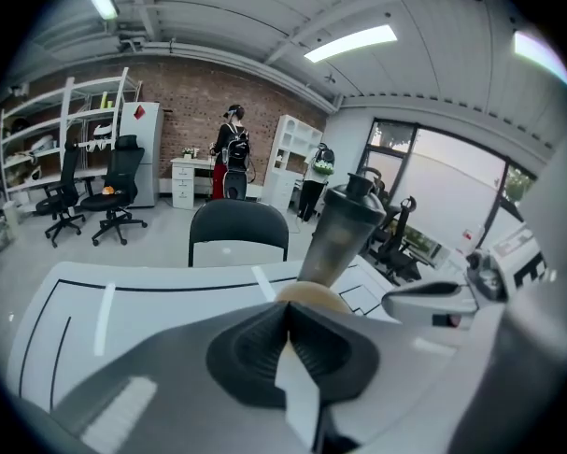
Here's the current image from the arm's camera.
The surface at (x=298, y=122) appears at a camera distance of 2.44 m.
The surface at (x=283, y=112) appears at a camera distance of 2.47 m.
The surface at (x=398, y=169) appears at a camera distance of 2.11 m.
